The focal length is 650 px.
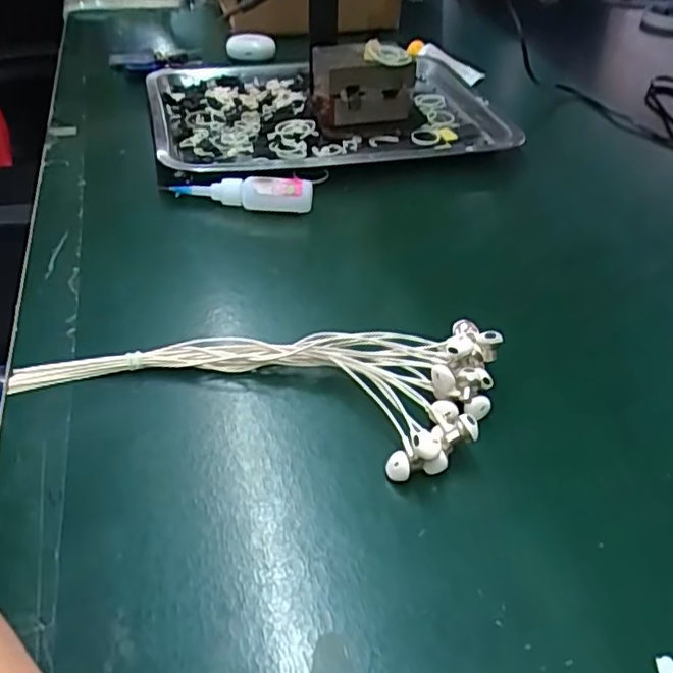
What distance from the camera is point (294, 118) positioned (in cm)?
67.2

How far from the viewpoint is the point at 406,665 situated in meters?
0.275

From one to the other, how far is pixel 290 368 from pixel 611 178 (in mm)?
414

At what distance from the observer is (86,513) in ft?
1.070

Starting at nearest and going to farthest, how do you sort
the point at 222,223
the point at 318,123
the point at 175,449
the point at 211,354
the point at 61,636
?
the point at 61,636, the point at 175,449, the point at 211,354, the point at 222,223, the point at 318,123

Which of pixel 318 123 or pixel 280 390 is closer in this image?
pixel 280 390

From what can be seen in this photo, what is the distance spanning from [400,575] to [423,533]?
2.7 centimetres

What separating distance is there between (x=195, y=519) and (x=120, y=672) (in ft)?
0.244

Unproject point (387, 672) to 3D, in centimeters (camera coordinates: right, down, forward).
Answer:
(2.2, 14.0, 27.3)

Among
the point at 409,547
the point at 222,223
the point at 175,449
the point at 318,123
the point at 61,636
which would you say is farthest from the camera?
the point at 318,123

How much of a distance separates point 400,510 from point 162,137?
16.78 inches

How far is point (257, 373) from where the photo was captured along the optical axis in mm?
406

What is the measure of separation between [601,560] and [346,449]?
0.139 meters

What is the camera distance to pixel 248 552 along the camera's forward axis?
1.025 ft

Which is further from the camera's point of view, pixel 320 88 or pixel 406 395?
pixel 320 88

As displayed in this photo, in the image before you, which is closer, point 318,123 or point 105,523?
point 105,523

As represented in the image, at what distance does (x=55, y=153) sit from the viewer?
0.620 m

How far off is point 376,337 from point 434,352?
41 millimetres

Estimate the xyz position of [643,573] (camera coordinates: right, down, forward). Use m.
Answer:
(0.146, 0.113, 0.311)

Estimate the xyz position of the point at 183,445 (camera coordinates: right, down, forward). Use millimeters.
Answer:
(-84, 60, 359)

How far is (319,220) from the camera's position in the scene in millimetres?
568

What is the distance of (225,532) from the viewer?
0.319 metres

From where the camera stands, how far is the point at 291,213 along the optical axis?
555 millimetres
